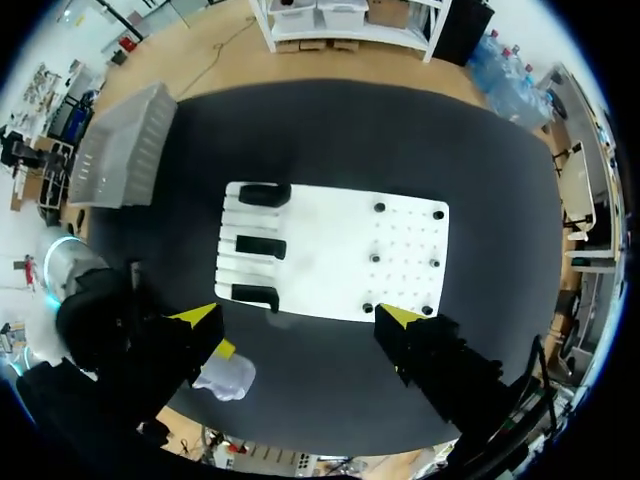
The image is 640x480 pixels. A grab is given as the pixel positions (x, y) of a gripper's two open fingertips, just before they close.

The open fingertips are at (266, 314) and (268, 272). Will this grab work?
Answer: Yes

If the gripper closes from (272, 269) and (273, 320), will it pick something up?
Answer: Yes

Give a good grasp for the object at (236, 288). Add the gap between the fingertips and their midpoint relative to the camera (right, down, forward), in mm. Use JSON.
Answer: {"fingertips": [[259, 308], [260, 276]], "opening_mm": 41, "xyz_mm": [-57, 72, 245]}

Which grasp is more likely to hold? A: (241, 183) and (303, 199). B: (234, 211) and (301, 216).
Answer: A

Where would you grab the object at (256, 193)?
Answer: [[265, 216], [271, 179]]

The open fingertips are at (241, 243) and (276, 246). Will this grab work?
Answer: No

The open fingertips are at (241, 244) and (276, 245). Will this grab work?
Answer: No

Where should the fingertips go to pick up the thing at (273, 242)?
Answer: [[263, 264], [267, 228]]

